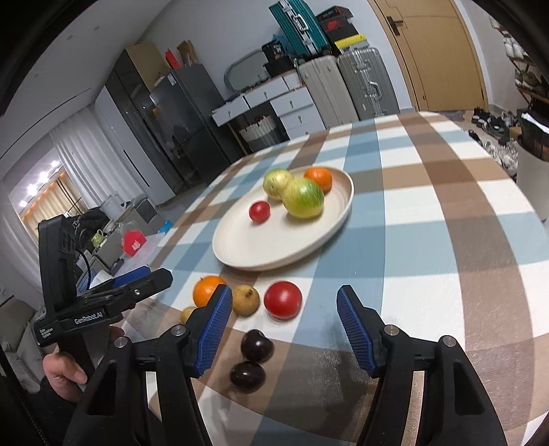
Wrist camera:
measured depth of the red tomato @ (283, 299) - 16.1 cm
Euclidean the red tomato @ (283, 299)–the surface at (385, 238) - 11.3 cm
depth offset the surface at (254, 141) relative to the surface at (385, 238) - 168.3 cm
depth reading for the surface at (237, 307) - 18.2 cm
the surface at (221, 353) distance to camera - 17.1 cm
